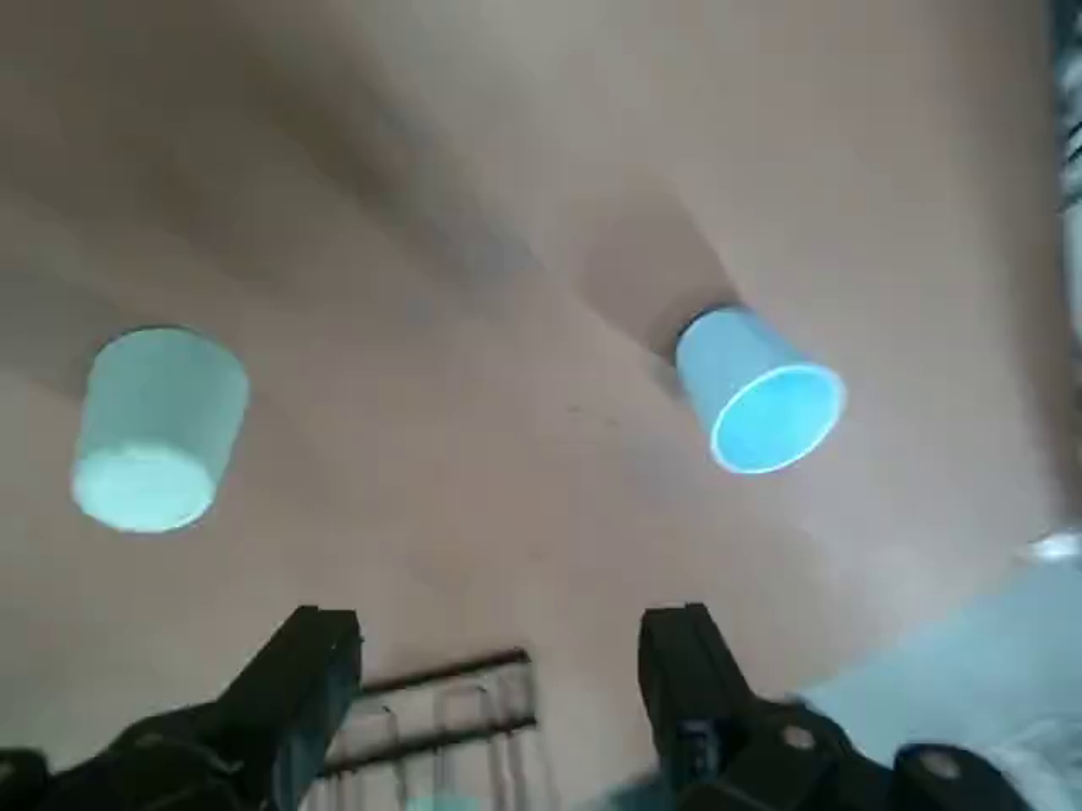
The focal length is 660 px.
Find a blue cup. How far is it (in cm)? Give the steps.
Location: (768, 404)
Edge pixels: (677, 347), (816, 446)
Apparent size = √((816 − 677)² + (446 − 347)²) = 171 px
Real size ≈ 10.2 cm
Distance from the camera = focal length × real size ÷ apparent size = 660 × 10.2 ÷ 171 = 39.4 cm
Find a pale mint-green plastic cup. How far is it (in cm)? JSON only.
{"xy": [166, 392], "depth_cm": 30.8}
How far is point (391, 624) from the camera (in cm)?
53.4
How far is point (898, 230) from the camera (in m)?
0.406
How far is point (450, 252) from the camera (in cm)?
34.8
